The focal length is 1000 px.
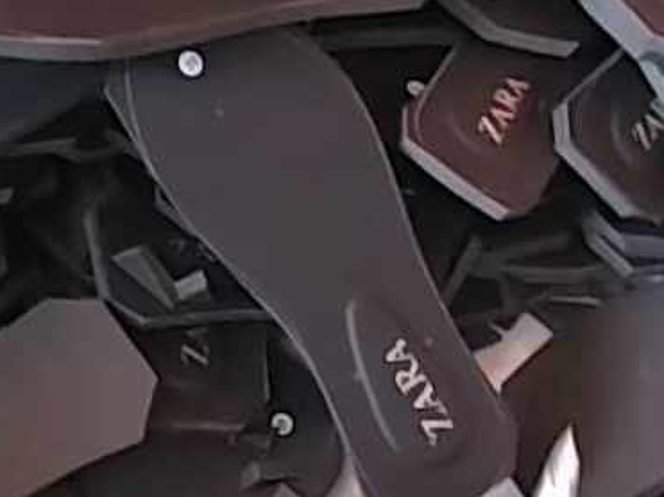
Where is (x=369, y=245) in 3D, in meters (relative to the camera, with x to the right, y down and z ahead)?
(0.017, -0.001, 0.455)

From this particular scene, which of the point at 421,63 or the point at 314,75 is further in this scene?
the point at 421,63

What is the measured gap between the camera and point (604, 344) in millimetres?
526

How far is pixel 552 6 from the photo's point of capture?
0.522 m

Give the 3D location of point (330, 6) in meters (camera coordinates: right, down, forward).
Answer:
(-0.001, -0.109, 0.452)

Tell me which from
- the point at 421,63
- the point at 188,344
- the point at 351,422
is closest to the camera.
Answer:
the point at 351,422

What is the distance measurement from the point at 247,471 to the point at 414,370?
10.5 cm

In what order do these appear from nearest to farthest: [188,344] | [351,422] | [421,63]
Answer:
[351,422]
[188,344]
[421,63]

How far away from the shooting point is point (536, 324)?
552mm

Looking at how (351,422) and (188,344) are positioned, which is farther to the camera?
(188,344)

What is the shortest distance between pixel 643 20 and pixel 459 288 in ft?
0.514

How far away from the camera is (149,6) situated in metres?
0.418

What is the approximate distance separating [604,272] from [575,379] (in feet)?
0.213

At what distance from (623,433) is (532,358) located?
65mm

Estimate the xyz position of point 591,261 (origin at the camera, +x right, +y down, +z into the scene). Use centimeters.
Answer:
(13.7, 0.7, 54.0)

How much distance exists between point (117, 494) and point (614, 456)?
0.790ft

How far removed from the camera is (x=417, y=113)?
1.579 ft

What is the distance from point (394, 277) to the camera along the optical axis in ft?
1.491

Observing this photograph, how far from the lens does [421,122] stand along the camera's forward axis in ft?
1.568

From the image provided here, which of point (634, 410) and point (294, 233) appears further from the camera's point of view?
point (634, 410)

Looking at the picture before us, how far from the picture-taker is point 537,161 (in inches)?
19.28

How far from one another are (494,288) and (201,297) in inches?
6.17

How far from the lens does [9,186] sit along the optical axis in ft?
1.605
